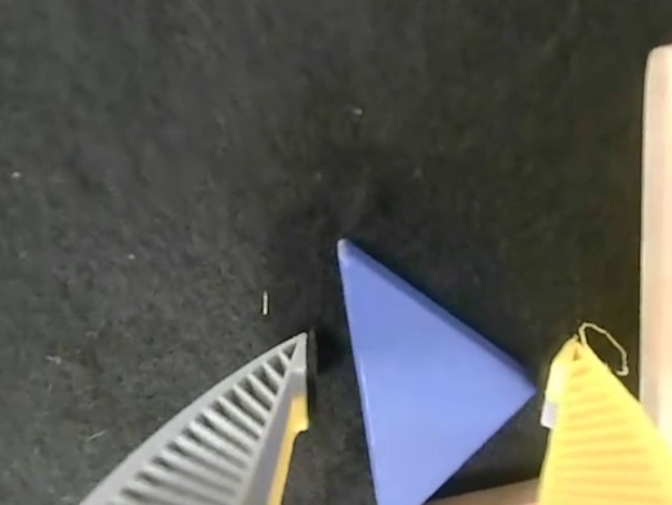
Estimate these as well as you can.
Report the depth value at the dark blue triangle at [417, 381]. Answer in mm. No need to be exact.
120 millimetres
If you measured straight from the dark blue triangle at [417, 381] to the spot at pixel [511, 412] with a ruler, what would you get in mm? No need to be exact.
22 millimetres
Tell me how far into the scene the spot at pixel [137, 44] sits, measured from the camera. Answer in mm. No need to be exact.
113 millimetres
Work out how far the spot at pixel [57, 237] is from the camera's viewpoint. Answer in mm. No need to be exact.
126 millimetres
